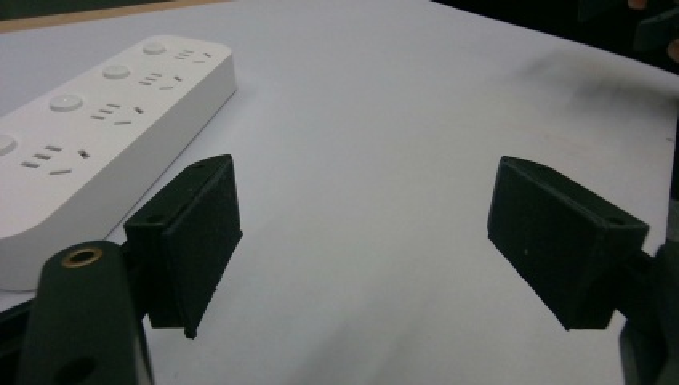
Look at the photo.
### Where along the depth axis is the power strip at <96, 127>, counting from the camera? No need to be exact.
171 millimetres

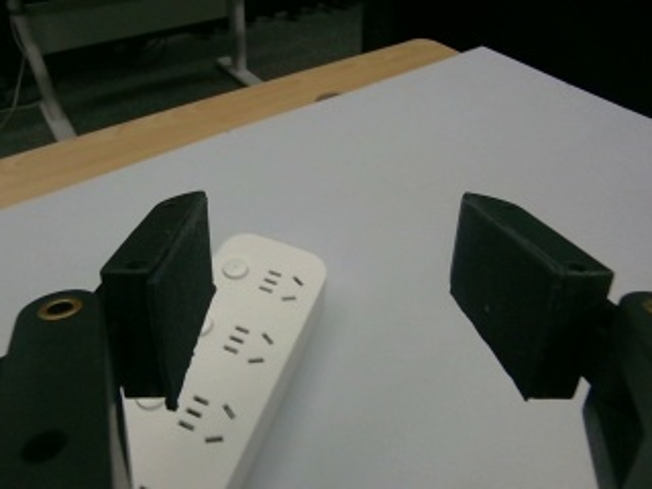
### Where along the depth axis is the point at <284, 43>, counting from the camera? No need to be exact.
2299 millimetres

